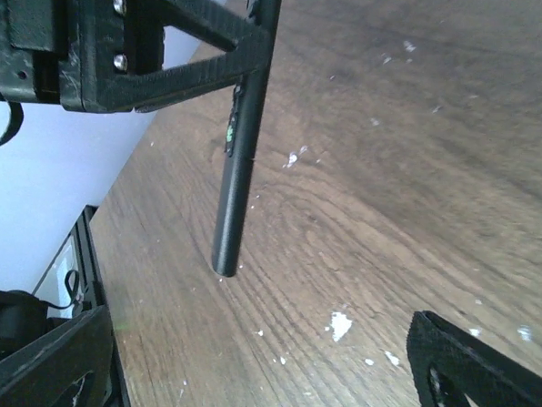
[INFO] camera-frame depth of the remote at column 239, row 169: 17.3 cm
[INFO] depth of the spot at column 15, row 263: 69.6 cm
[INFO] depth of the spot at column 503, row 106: 23.4 cm
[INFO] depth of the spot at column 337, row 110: 33.1 cm
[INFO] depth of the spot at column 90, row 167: 66.5 cm
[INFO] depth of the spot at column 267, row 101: 40.6 cm
